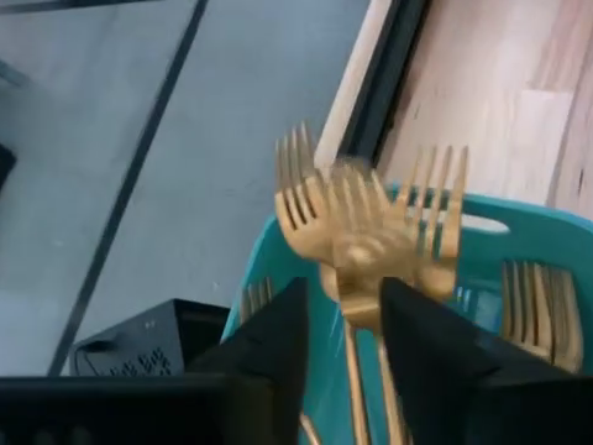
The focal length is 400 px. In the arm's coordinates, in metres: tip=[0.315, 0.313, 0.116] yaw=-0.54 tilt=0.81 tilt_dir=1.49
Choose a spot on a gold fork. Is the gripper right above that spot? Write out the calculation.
Gold fork: pixel (299, 198)
Spot straight below the gripper: (424, 333)
Error right in the image ≈ -0.026 m
Error up in the image ≈ 0.044 m
Image right, in the arm's axes = (cos(yaw), sin(yaw)) = (cos(-0.54), sin(-0.54)) = (0.858, -0.514)
Image up, in the arm's axes = (-sin(yaw), cos(yaw)) = (0.514, 0.858)
Move = error right × image right + error up × image up = -0.026 × (0.858, -0.514) + 0.044 × (0.514, 0.858) = (0.000, 0.051) m
Target = tip + move = (0.315, 0.313) + (0.000, 0.051) = (0.315, 0.364) m
Length of the move = √(0.000² + 0.051²) = 0.051 m
Lined up (within 0.02 m)? 0.051 ≥ 0.02, so no
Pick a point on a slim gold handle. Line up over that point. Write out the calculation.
Slim gold handle: pixel (351, 356)
Spot straight below the gripper: (424, 333)
Error right in the image ≈ -0.017 m
Error up in the image ≈ -0.014 m
Image right, in the arm's axes = (cos(yaw), sin(yaw)) = (cos(-0.54), sin(-0.54)) = (0.858, -0.514)
Image up, in the arm's axes = (-sin(yaw), cos(yaw)) = (0.514, 0.858)
Move = error right × image right + error up × image up = -0.017 × (0.858, -0.514) + (-0.014) × (0.514, 0.858) = (-0.022, -0.003) m
Target = tip + move = (0.315, 0.313) + (-0.022, -0.003) = (0.293, 0.310) m
Length of the move = √((-0.022)² + (-0.003)²) = 0.022 m
Lined up before moving (within 0.02 m)? 0.022 ≥ 0.02, so no
